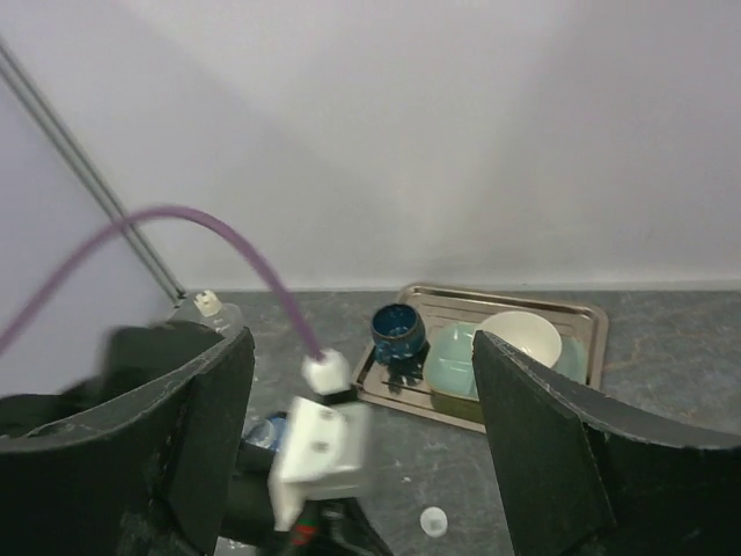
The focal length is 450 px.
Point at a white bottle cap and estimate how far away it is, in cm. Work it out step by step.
Location: (433, 520)
Edges: (424, 511), (445, 532)
Size in the image = √((445 − 424)² + (532 − 511)²) = 30 px
Actual size ≈ 3.3 cm
Depth = focal length × actual size ÷ size in the image = 450 × 3.3 ÷ 30 = 49.5 cm
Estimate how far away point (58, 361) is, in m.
0.84
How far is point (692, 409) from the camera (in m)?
0.55
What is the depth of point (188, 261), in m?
1.01
